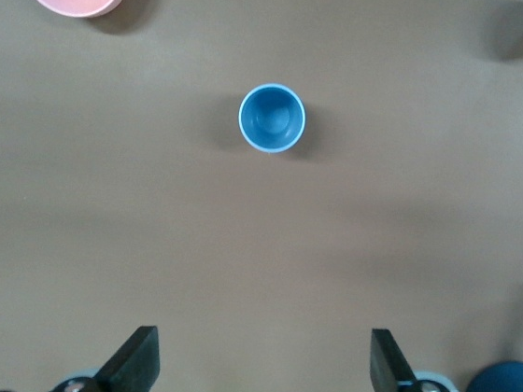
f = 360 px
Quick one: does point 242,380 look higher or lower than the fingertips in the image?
lower
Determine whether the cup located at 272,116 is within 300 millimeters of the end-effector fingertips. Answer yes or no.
no
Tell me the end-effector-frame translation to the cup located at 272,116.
14 millimeters left, 147 millimeters up, 383 millimeters forward
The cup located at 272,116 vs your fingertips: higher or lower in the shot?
higher
